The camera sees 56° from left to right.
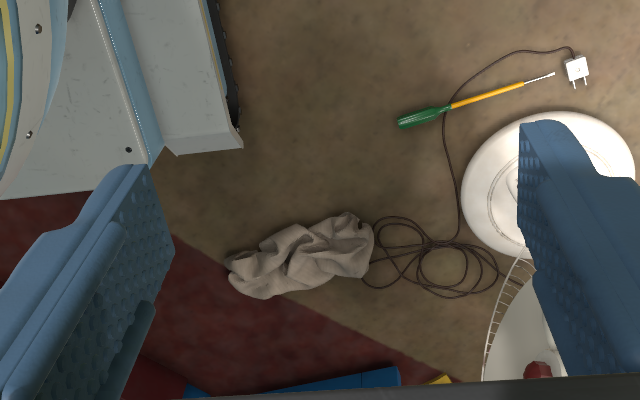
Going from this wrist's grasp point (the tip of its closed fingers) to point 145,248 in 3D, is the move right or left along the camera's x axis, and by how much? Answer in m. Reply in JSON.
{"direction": "left", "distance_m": 0.045}

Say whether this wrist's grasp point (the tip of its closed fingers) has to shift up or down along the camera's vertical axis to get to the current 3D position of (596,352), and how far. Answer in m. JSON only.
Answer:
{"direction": "down", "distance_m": 0.027}

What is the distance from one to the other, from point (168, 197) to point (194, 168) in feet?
0.264

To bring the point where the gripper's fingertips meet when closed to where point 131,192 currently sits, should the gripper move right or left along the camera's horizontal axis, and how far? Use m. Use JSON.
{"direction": "left", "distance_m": 0.048}

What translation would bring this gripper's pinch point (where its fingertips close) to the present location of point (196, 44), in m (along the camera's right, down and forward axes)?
(-0.164, -0.200, 0.632)

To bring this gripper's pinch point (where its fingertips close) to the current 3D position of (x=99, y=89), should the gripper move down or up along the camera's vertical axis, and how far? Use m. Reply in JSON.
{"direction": "up", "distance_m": 0.136}

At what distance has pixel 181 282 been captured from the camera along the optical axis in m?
1.175

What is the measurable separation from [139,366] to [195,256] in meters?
0.302

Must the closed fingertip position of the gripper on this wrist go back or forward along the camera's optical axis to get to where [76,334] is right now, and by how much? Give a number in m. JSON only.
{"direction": "back", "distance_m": 0.042}

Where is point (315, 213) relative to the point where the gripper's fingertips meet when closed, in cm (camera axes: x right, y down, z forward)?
(-1.2, 2.6, 92.4)

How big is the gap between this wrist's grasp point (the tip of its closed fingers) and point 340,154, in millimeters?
864

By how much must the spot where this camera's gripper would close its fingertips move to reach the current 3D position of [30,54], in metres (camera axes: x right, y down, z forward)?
(-0.201, -0.097, 0.257)

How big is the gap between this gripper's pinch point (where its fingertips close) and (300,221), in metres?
0.936

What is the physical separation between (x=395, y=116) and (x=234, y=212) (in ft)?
1.104

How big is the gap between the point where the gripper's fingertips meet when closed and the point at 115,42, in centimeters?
66.2

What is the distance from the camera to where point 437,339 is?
3.996ft

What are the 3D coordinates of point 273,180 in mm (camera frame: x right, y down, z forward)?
(-81, -34, 1046)

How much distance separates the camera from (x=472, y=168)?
3.253ft

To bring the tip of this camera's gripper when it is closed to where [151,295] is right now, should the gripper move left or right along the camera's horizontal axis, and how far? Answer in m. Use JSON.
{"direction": "left", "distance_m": 0.044}

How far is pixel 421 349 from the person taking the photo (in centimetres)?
123.4
